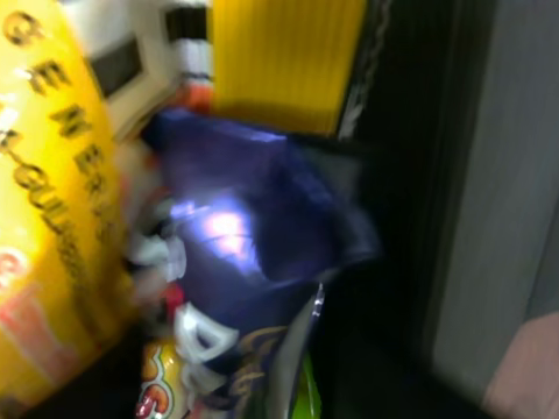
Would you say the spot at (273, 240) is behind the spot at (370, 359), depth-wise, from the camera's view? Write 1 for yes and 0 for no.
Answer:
0
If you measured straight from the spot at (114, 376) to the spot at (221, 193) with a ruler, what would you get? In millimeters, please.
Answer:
About 46 millimetres apart.
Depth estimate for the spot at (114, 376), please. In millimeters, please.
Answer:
That's 74 millimetres.
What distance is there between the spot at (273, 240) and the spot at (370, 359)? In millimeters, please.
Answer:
Somewhere around 41 millimetres.
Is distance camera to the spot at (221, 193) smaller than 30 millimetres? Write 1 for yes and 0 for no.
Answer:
0
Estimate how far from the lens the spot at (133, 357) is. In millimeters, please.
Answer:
I'd say 79 millimetres.
